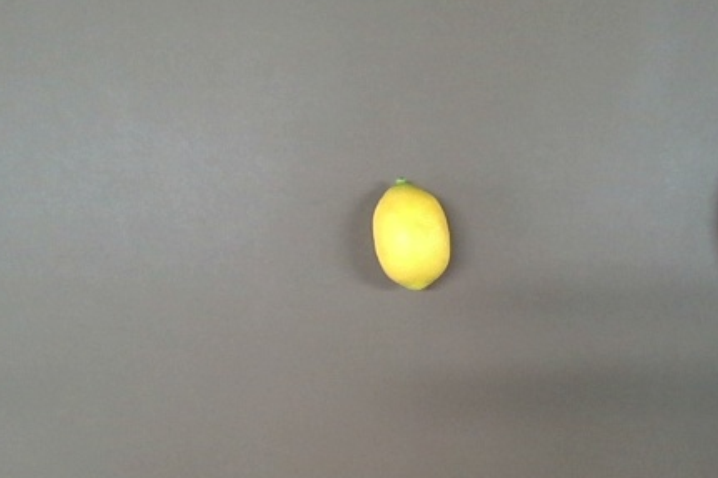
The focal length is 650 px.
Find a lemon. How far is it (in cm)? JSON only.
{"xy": [410, 229], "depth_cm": 51.5}
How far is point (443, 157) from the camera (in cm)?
56.6
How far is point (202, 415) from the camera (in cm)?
59.3
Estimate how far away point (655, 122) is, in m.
0.563
